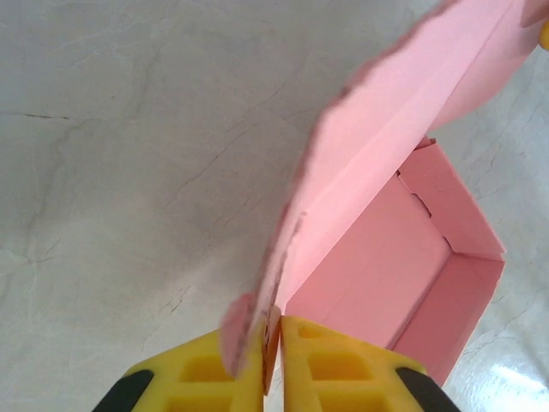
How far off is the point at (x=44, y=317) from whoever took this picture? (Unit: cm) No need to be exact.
About 15 cm
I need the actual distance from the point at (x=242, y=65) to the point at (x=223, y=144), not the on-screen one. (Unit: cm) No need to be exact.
About 5 cm
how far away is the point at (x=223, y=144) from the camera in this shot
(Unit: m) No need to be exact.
About 0.20 m
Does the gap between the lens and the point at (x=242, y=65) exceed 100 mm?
Yes
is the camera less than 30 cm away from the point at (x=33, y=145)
Yes
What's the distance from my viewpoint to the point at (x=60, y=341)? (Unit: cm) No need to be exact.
About 16 cm
